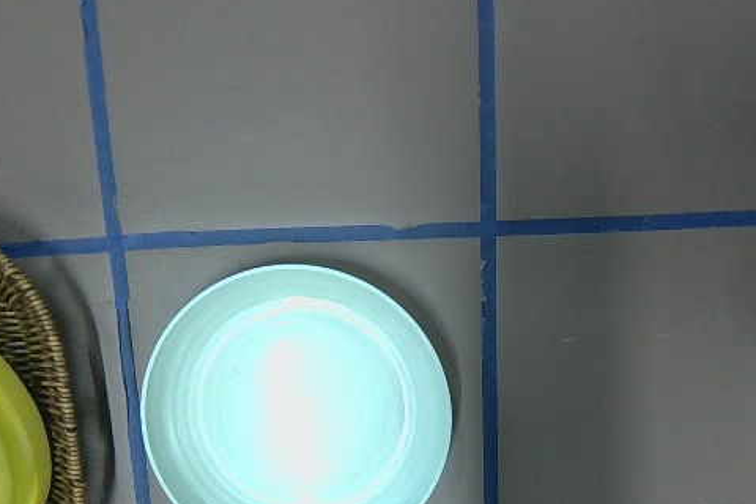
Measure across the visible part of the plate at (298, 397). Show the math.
Actual size ≈ 19.7 cm
Edges: (158, 341), (436, 484)
Size in the image = √((436 − 158)² + (484 − 341)²) = 313 px
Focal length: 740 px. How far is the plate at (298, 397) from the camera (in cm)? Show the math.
Distance from the camera = focal length × actual size ÷ size in the image = 740 × 19.7 ÷ 313 = 46.6 cm
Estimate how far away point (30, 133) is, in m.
0.456
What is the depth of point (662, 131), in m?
0.452
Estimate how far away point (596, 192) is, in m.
0.460
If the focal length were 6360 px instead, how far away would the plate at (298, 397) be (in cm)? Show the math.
Distance from the camera = focal length × actual size ÷ size in the image = 6360 × 19.7 ÷ 313 = 400.3 cm
